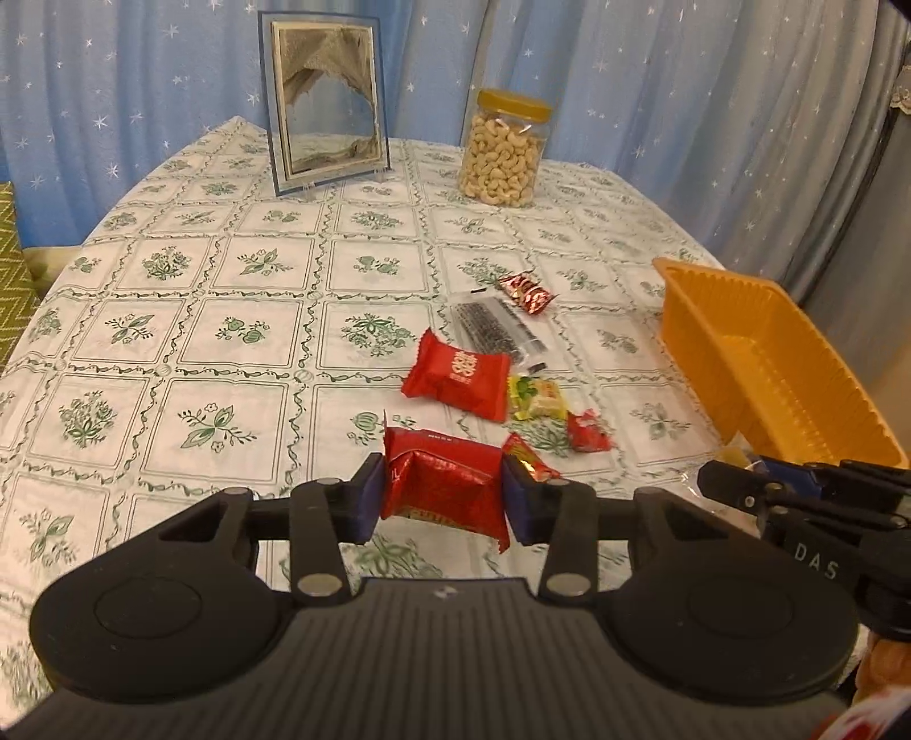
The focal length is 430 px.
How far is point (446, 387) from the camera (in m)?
0.255
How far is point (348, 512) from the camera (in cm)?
9.4
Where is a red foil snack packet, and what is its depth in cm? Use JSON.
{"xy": [444, 484], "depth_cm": 13.8}
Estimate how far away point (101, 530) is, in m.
0.157
